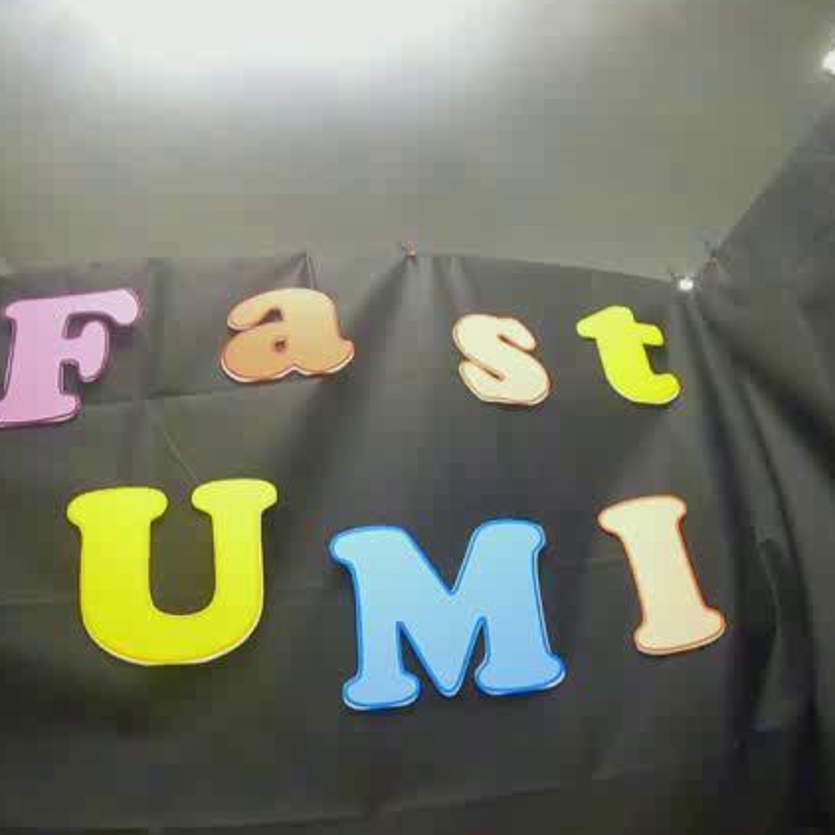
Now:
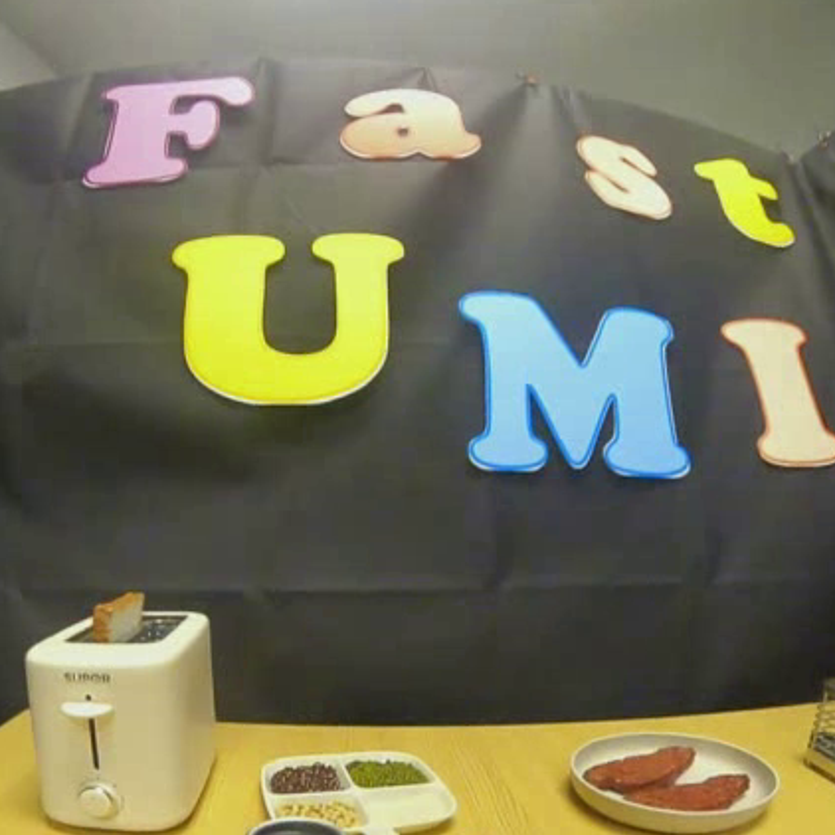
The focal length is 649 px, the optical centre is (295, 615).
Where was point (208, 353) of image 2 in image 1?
[102, 616]
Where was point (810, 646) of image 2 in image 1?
[699, 815]
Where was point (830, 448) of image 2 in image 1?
[709, 625]
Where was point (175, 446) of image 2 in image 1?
[82, 699]
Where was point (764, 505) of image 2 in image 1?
[641, 697]
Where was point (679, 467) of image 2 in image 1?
[553, 676]
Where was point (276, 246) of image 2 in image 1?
[158, 498]
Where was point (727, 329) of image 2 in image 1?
[603, 517]
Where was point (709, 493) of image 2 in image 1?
[584, 695]
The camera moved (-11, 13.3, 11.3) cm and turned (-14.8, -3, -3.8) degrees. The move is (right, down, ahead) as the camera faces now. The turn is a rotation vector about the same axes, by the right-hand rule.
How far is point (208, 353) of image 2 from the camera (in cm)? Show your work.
Match in image 1: (102, 616)
Lens distortion: too large to triangulate
Estimated depth ≈ 77.6 cm
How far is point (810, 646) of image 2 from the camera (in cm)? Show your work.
Match in image 1: (699, 815)
Lens distortion: too large to triangulate
Estimated depth ≈ 77.9 cm
